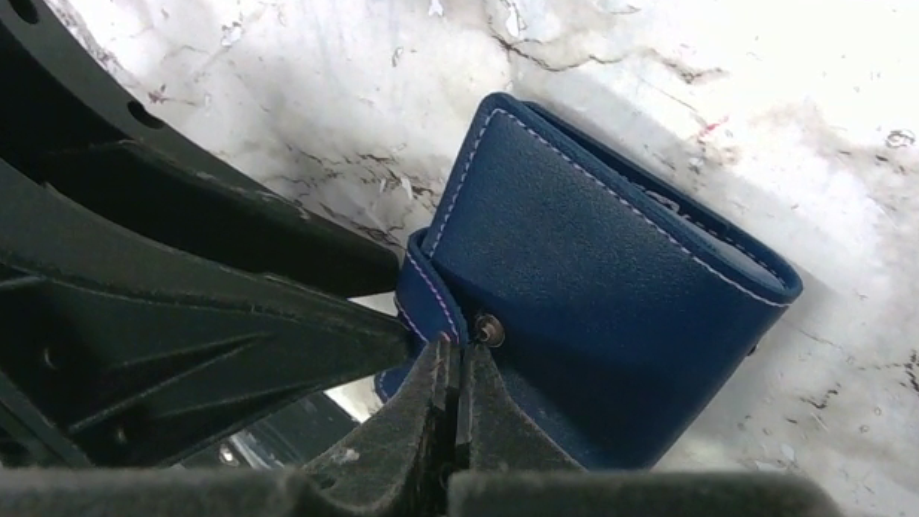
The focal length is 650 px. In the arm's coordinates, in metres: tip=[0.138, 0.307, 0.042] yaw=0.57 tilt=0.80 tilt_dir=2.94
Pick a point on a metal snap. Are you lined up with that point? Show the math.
Metal snap: pixel (489, 330)
Spot straight below the gripper: (534, 315)
Offset right in the picture ≈ 0.001 m
Offset up in the picture ≈ 0.005 m (as if seen from straight overhead; perspective puts the point's pixel below the landing spot)
Picture right, in the arm's axes = (cos(yaw), sin(yaw)) = (cos(0.57), sin(0.57)) = (0.842, 0.540)
Picture up, in the arm's axes = (-sin(yaw), cos(yaw)) = (-0.540, 0.842)
Move = offset right * picture right + offset up * picture up = 0.001 * (0.842, 0.540) + 0.005 * (-0.540, 0.842) = (-0.002, 0.005) m
Goal = tip + move = (0.138, 0.307) + (-0.002, 0.005) = (0.136, 0.312) m
Distance to move = sqrt((-0.002)^2 + 0.005^2) = 0.005 m
Lined up (within 0.02 m)? 0.005 < 0.02, so yes
